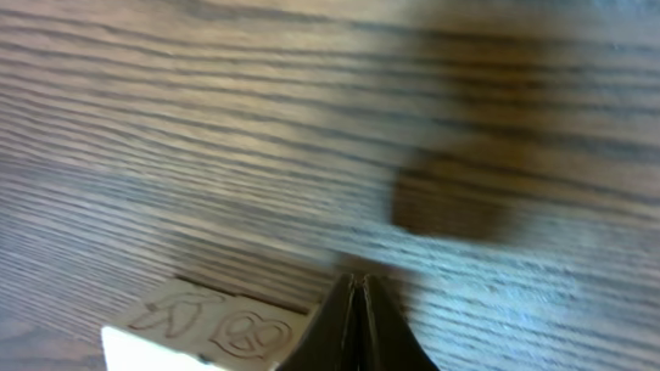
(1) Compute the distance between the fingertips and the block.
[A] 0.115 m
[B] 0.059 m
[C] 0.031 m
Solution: B
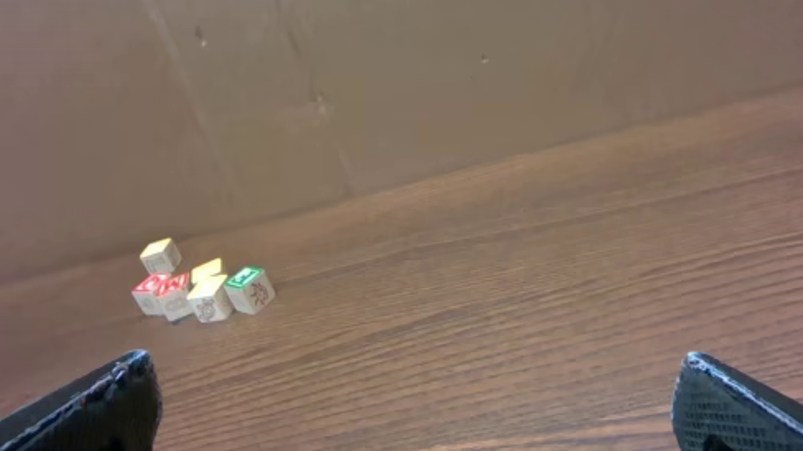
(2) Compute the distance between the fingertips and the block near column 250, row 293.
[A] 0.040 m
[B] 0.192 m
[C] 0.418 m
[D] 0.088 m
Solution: C
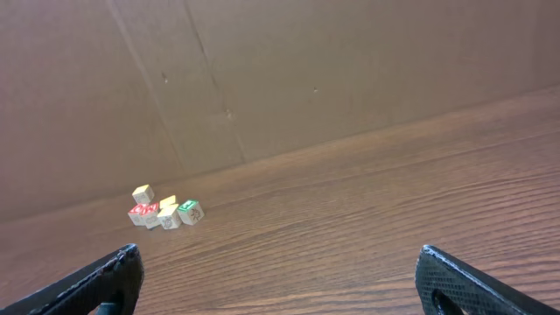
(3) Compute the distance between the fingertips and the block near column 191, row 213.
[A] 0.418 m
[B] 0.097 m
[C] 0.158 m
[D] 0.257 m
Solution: A
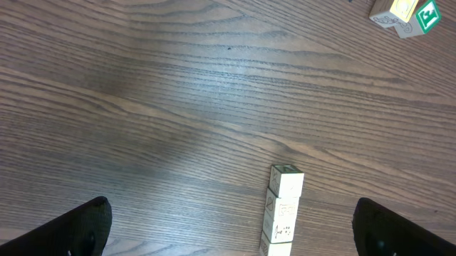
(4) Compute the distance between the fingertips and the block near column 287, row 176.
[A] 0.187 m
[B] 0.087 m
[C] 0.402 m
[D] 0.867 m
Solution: A
